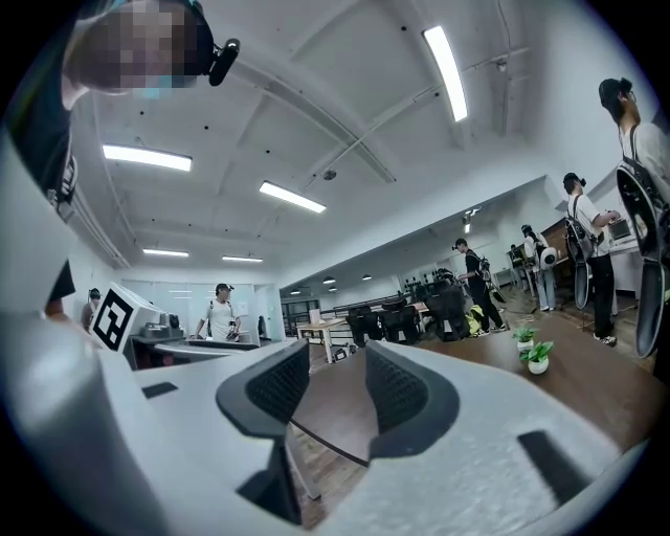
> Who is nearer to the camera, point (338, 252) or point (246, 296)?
point (338, 252)
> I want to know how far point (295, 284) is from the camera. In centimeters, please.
about 554 cm
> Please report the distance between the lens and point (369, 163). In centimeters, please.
about 264 cm
